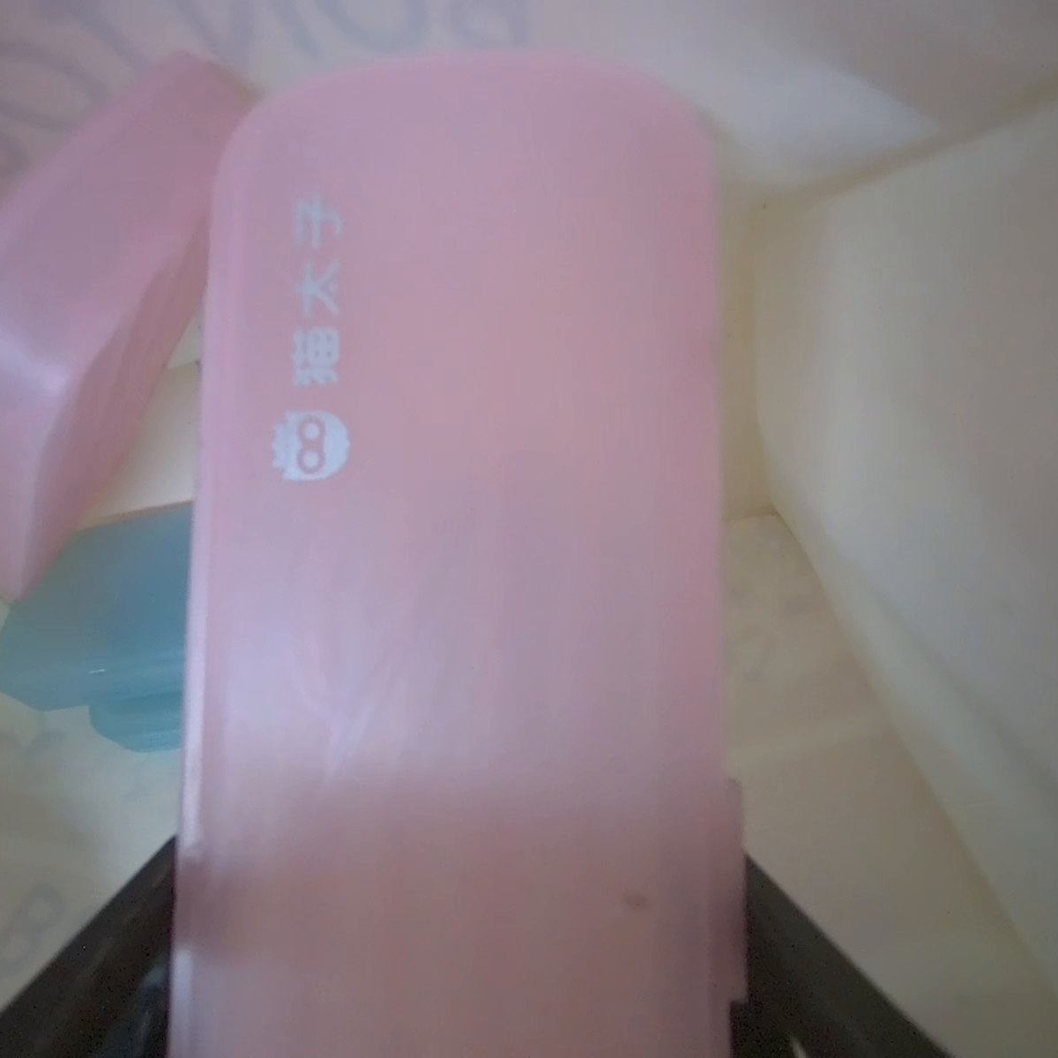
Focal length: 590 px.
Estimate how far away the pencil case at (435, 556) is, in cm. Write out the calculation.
Physical size ≈ 7.0 cm
Opposite edges: (192, 556), (723, 556)
Size in pixels = 723 − 192 = 531 px
Distance from the camera = focal length × physical size / size in pixels = 590 × 7.0 / 531 = 7.8 cm
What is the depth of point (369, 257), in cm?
7.8
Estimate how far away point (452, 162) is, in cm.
7.8
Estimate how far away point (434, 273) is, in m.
0.077
